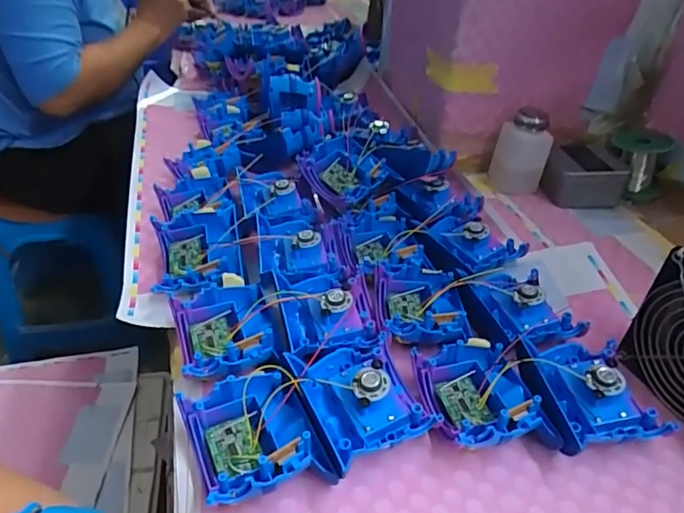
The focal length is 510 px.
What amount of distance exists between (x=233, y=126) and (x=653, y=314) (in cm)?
54.0

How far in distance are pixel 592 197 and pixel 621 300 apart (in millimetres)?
186

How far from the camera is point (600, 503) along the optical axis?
0.334 metres

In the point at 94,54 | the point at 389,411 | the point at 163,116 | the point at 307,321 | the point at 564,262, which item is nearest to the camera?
the point at 389,411

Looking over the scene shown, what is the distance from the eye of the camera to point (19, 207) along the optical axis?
1039mm

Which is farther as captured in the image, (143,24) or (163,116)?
(143,24)

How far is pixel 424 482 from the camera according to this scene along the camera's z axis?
338 mm

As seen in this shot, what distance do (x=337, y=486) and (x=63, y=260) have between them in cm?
140.0

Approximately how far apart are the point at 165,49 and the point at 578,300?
937mm

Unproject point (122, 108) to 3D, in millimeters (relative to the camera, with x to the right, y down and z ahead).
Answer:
(-428, -289, 987)

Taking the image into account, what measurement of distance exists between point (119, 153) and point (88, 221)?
0.516 feet

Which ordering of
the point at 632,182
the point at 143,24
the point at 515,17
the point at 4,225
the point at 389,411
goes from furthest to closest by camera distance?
the point at 4,225 → the point at 143,24 → the point at 632,182 → the point at 515,17 → the point at 389,411

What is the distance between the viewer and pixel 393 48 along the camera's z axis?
0.781 metres

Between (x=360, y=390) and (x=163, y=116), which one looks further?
(x=163, y=116)

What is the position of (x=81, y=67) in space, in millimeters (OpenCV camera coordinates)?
(-431, -312, 835)

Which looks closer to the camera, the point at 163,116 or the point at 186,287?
the point at 186,287

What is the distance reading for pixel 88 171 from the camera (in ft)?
3.400

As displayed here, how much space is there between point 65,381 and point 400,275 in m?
0.739

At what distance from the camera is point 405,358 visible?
0.425m

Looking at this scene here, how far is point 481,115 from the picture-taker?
2.157 ft

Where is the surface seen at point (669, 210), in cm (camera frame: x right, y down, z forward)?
(40.3, -5.6, 62.3)

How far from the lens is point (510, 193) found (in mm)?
663

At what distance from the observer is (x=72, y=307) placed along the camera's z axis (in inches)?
56.98
